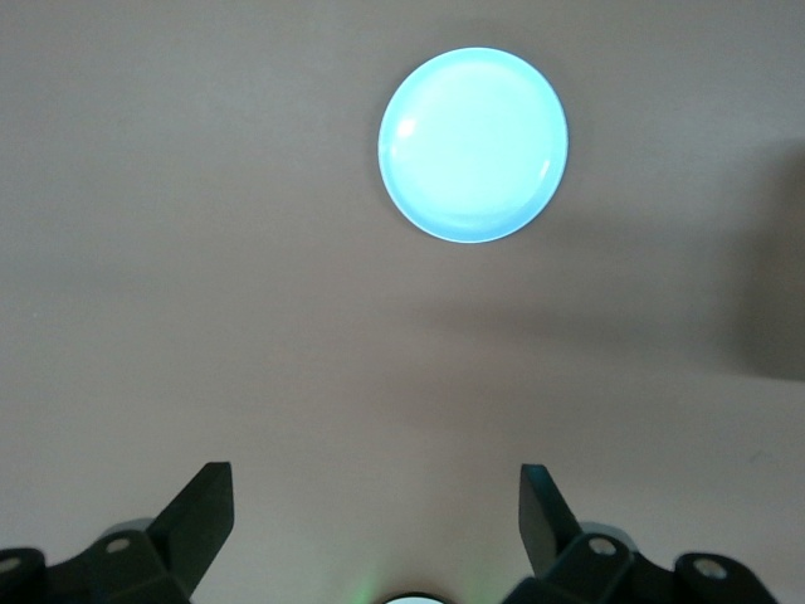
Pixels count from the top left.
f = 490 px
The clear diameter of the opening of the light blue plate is 17.4 cm.
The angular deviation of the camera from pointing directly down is 16°.
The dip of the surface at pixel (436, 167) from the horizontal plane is 1°.
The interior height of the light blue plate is 1.0 cm.
